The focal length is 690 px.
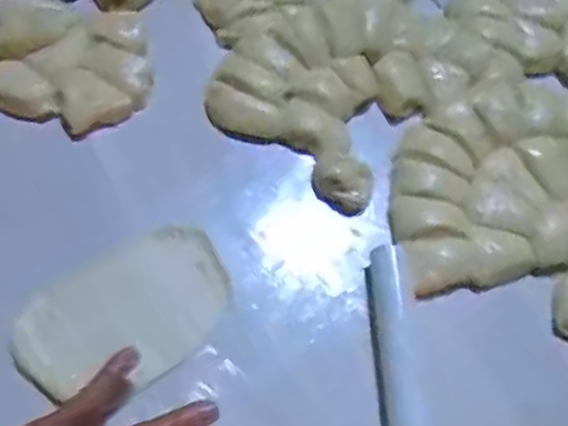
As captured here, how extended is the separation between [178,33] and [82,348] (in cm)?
25.7

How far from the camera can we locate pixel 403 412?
1.396 feet

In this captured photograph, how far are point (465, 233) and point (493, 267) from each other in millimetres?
29

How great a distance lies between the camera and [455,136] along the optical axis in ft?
1.643

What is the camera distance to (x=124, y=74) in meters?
0.492

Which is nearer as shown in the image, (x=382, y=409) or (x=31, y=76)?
(x=382, y=409)

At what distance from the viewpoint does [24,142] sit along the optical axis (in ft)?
1.654

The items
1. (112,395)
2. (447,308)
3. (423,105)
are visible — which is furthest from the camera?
(423,105)

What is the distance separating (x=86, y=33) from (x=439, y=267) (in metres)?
0.301

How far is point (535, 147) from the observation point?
499 millimetres

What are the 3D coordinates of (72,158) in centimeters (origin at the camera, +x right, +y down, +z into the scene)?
(-16.6, -4.2, 53.6)

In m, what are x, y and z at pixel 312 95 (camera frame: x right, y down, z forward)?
(0.020, -0.083, 0.497)

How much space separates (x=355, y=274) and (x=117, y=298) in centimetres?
15.6

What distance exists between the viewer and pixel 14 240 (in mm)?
557

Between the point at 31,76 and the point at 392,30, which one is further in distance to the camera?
the point at 392,30

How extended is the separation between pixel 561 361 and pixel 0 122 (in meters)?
0.416

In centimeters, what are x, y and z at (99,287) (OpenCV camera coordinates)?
(-11.9, 4.8, 43.8)

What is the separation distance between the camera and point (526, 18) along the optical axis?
1.795ft

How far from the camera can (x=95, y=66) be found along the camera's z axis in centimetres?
48.7

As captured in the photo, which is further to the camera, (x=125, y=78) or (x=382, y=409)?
(x=125, y=78)

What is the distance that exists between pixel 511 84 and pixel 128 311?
31.8 cm

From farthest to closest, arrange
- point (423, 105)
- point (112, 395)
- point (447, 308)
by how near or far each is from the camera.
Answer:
point (423, 105) → point (447, 308) → point (112, 395)

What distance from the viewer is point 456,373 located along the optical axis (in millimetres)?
439
